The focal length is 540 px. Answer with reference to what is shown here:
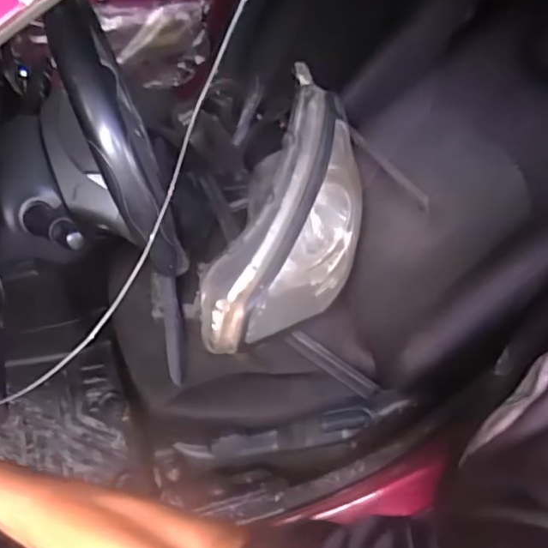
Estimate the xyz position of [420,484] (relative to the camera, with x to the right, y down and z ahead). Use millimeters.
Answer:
(251, 367, 936)

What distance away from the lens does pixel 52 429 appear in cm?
106.8

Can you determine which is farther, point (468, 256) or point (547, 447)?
point (468, 256)

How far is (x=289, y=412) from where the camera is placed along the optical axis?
0.911 meters

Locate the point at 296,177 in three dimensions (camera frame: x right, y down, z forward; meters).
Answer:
(0.030, -0.155, 1.002)

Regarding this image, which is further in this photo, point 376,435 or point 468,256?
point 376,435

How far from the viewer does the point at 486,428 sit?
290mm

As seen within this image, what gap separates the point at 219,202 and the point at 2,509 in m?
0.876

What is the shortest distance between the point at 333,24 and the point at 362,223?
2.976 feet

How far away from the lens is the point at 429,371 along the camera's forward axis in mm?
1005

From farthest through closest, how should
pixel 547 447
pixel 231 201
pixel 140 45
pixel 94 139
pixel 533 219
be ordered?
1. pixel 140 45
2. pixel 231 201
3. pixel 533 219
4. pixel 94 139
5. pixel 547 447

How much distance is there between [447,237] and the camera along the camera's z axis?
100.2 cm

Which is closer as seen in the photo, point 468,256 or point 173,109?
point 468,256

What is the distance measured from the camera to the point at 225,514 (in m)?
0.919

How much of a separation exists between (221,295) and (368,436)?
44.6 cm

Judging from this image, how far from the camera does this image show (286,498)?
3.161 ft

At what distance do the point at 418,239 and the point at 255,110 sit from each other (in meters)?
0.450

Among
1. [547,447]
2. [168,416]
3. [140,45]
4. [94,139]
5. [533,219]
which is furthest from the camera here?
[140,45]

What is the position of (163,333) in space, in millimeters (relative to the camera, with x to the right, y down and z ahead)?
(-195, 105, 927)

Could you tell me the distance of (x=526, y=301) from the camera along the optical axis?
87.6 cm

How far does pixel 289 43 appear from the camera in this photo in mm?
1762

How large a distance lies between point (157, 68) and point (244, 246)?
949mm

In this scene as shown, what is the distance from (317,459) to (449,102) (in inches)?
27.63
